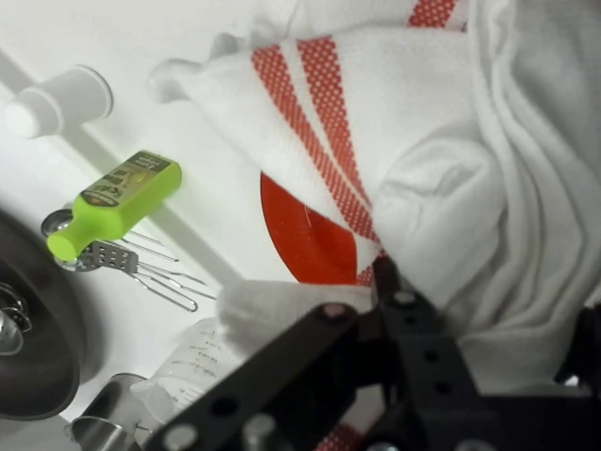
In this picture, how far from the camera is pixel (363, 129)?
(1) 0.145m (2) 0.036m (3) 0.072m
(1) 0.145m

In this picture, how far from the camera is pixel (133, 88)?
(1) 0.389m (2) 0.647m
(1) 0.389m

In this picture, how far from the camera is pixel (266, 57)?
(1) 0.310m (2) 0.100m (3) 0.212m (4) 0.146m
(4) 0.146m

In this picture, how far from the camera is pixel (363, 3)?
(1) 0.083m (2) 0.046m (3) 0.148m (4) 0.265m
(3) 0.148m

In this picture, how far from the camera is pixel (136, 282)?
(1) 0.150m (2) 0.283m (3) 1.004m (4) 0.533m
(4) 0.533m

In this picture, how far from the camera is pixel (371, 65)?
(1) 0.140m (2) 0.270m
(1) 0.140m

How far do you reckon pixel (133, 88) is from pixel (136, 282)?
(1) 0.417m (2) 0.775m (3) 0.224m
(3) 0.224m

